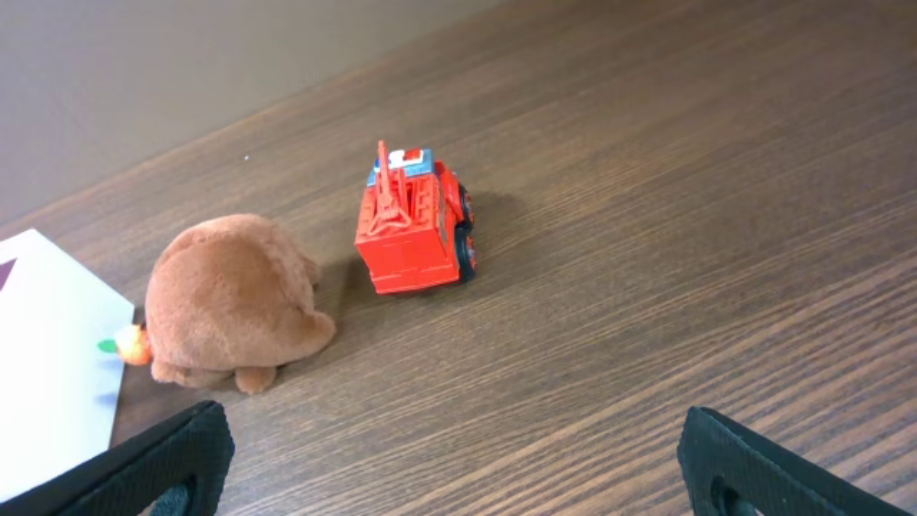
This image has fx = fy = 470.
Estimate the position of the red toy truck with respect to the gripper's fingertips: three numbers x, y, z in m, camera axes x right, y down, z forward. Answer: (-0.020, -0.040, 0.154)
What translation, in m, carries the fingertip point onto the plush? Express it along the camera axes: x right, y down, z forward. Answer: (-0.115, 0.000, 0.147)
